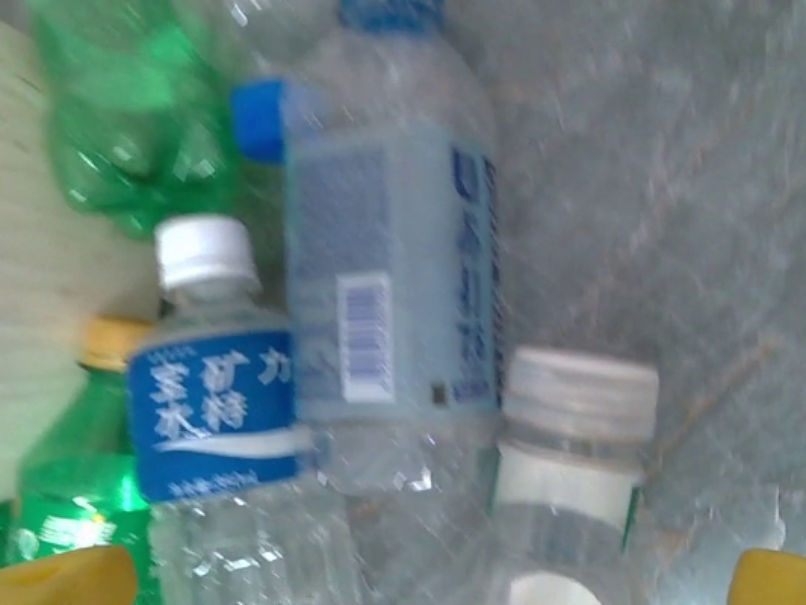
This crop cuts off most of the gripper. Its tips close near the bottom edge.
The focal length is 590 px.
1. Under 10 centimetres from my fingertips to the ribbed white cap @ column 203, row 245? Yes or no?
no
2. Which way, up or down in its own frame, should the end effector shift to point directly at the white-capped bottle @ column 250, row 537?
down
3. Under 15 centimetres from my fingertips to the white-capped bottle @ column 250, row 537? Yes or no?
yes
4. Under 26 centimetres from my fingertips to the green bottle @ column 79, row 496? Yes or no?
yes
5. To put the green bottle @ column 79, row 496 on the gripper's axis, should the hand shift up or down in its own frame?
down
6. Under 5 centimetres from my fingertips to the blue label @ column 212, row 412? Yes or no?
no
